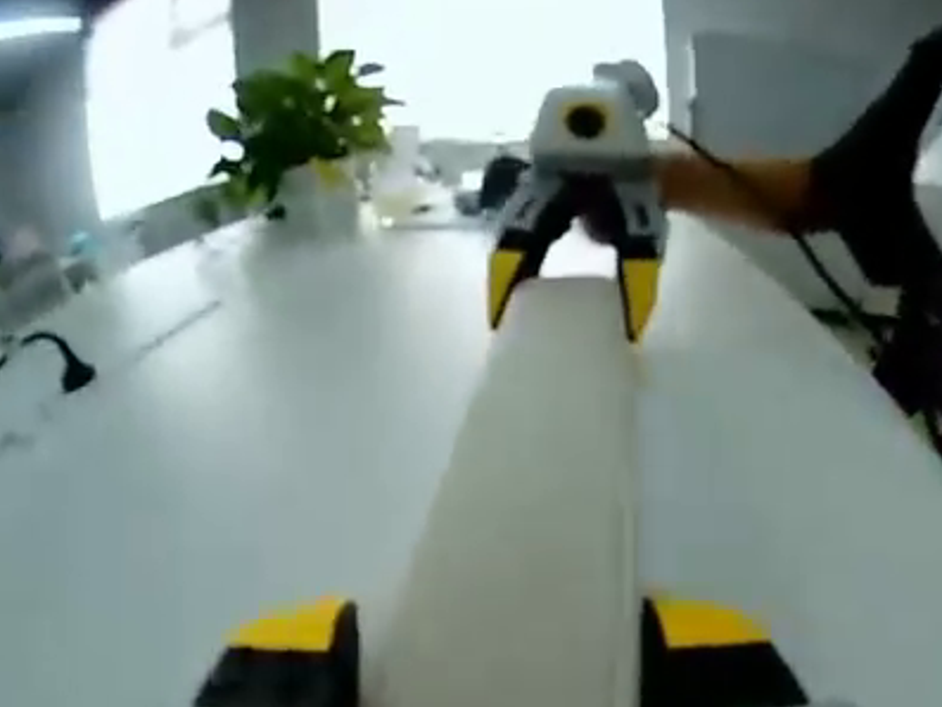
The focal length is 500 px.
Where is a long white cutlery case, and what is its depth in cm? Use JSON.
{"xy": [523, 582], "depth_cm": 10.3}
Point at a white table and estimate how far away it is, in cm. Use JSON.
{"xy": [131, 511], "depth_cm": 18.5}
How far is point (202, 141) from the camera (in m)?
2.557
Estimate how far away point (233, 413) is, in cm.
26.5
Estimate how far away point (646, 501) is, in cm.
18.1
